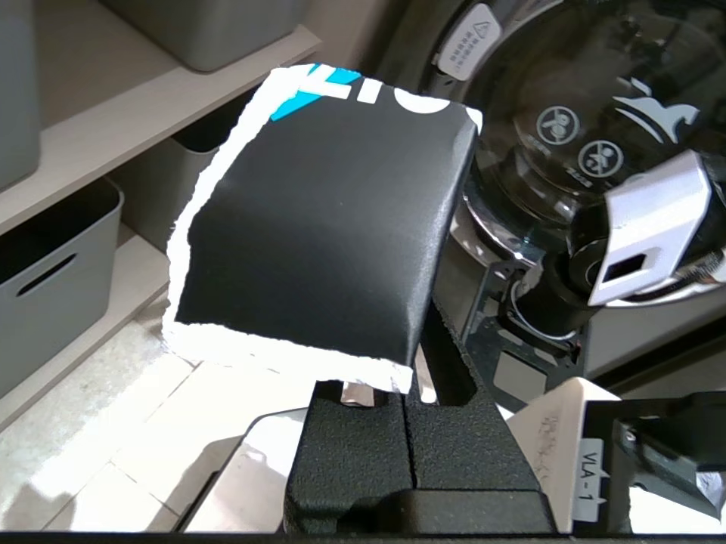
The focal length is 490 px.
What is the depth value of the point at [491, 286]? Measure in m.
0.645 m.
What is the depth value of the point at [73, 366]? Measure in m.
0.803 m.
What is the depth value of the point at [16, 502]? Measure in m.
0.694 m.
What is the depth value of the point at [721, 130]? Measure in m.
0.639 m.
